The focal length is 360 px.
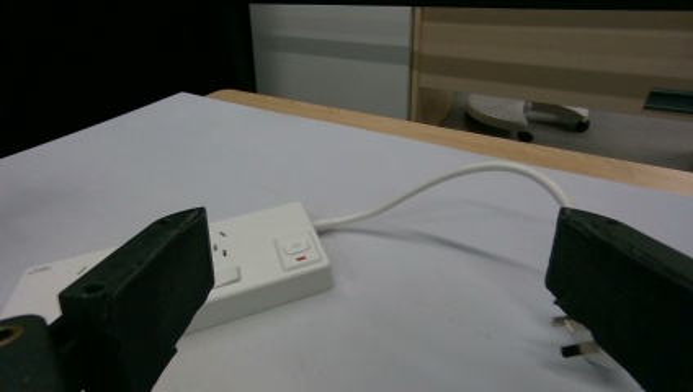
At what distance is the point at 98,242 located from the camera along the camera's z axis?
12.59 inches

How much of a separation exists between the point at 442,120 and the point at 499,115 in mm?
302

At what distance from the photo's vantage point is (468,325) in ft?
0.757

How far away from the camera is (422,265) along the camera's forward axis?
0.909 feet

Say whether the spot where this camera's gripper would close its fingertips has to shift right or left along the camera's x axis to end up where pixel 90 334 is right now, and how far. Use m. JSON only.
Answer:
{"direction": "left", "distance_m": 0.050}

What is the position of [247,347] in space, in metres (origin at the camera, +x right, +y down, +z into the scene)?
(-0.063, 0.097, 0.226)

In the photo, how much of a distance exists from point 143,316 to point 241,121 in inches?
20.05

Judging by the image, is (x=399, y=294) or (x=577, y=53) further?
(x=577, y=53)

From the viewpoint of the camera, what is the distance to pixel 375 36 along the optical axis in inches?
57.92

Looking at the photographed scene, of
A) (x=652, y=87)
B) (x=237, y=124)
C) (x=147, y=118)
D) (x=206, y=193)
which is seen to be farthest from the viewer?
(x=652, y=87)

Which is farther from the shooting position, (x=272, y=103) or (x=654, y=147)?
(x=654, y=147)

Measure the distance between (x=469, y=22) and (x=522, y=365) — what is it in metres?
1.378

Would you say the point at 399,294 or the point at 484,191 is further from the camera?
the point at 484,191

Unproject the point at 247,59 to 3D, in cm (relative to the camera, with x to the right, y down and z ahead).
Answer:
(-41.9, -58.1, 151.1)

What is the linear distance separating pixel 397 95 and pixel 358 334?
1.445 meters

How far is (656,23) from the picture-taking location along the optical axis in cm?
107.0

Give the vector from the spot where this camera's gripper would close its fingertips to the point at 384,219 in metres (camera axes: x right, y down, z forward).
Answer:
(0.027, 0.015, 0.214)

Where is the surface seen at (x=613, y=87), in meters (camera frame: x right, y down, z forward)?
(0.905, -0.366, 1.190)

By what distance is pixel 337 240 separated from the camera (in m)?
0.306

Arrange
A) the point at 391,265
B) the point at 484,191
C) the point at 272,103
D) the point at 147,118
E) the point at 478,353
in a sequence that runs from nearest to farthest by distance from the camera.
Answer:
the point at 478,353 < the point at 391,265 < the point at 484,191 < the point at 147,118 < the point at 272,103

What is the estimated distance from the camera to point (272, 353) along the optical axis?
22.2 centimetres

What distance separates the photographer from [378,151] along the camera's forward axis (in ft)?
1.433

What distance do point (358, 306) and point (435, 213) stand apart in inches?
4.97

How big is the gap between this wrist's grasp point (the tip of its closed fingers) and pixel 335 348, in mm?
143

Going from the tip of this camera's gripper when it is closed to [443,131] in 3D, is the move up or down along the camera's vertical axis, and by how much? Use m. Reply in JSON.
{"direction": "up", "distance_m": 0.098}

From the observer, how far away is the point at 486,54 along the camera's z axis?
133.6 cm

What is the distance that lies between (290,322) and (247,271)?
0.045 meters
